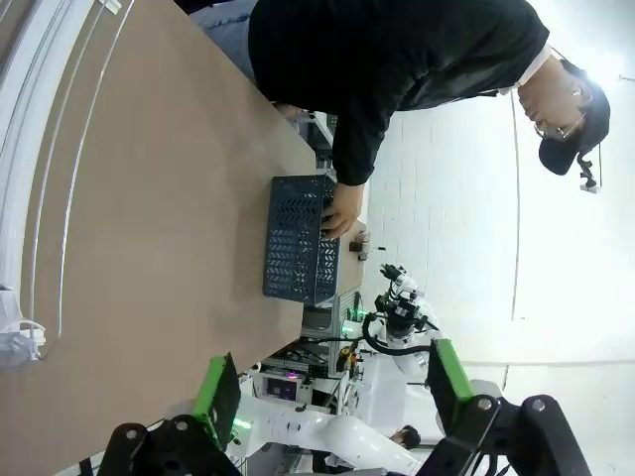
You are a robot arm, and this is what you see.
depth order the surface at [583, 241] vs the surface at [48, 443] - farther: surface at [583, 241]
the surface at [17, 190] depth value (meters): 0.23
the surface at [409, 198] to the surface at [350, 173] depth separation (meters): 3.83
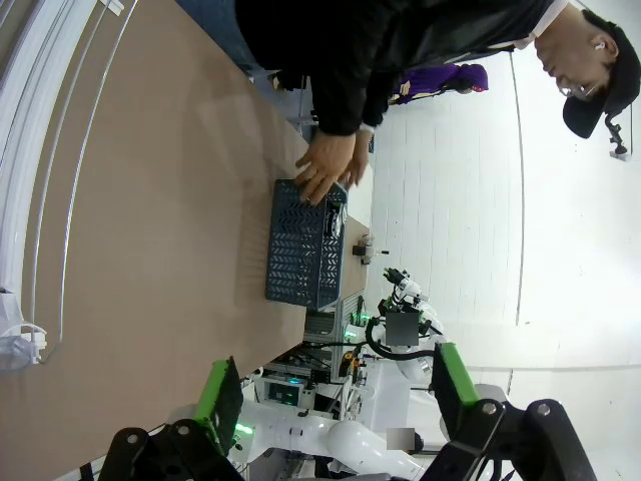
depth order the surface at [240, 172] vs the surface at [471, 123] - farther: surface at [471, 123]
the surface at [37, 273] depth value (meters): 0.26
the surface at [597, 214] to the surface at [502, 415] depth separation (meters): 3.63
